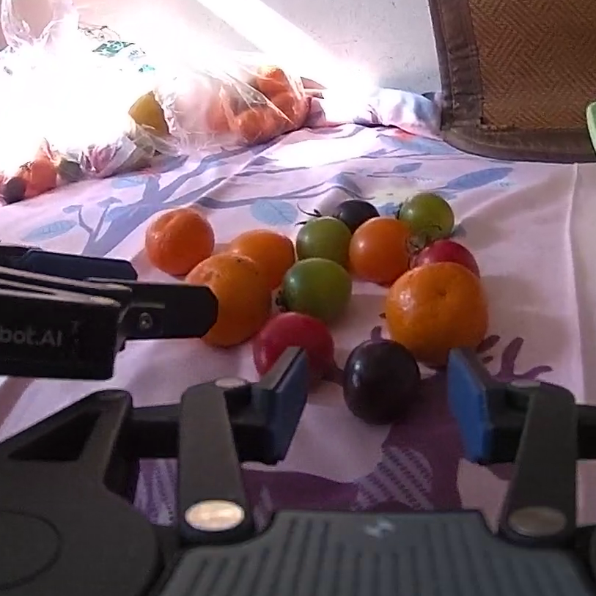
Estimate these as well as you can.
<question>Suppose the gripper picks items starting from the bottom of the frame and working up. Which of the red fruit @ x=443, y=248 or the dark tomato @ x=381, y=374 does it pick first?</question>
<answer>the dark tomato</answer>
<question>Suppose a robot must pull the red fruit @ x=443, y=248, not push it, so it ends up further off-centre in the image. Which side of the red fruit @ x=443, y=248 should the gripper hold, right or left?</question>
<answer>right</answer>
